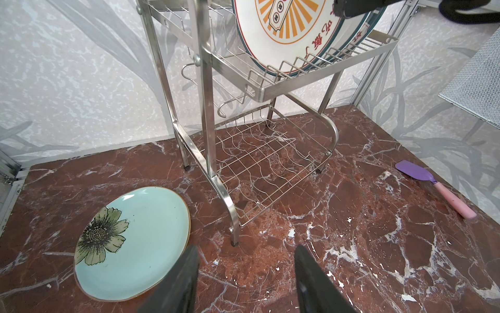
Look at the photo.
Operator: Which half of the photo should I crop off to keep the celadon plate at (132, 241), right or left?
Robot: right
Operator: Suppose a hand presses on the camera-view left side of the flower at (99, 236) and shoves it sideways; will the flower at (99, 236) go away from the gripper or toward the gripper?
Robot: toward the gripper
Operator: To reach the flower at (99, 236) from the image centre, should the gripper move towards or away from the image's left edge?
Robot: towards
